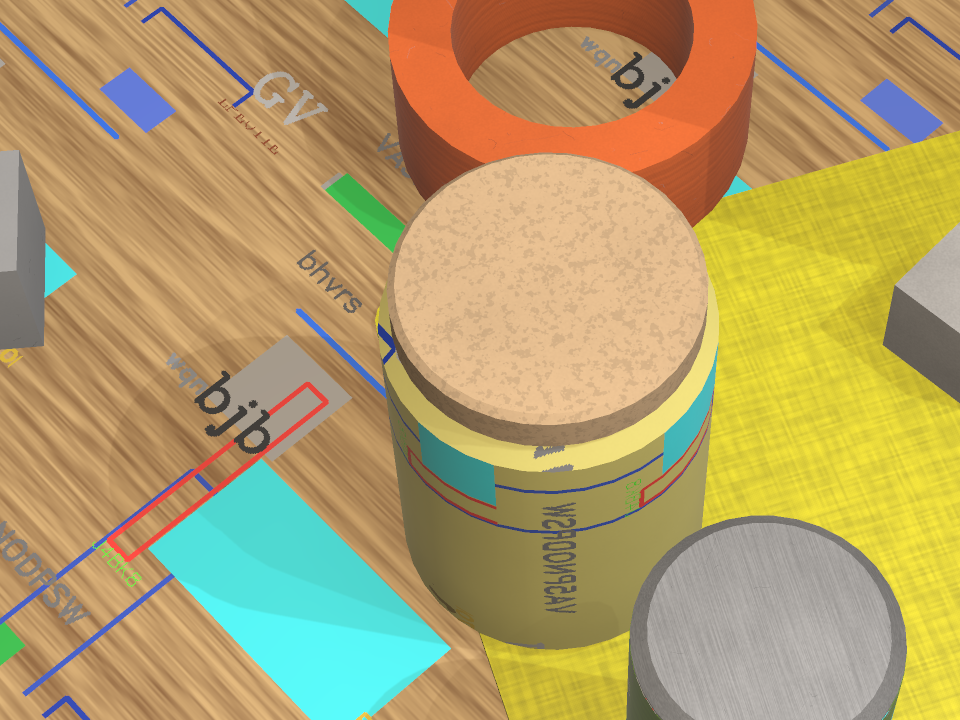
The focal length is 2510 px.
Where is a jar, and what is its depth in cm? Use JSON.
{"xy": [548, 393], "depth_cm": 61.7}
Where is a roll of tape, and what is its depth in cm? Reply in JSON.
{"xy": [647, 142], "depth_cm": 76.0}
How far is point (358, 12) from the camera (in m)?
0.853
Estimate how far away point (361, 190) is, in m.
0.816
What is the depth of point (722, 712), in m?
0.587
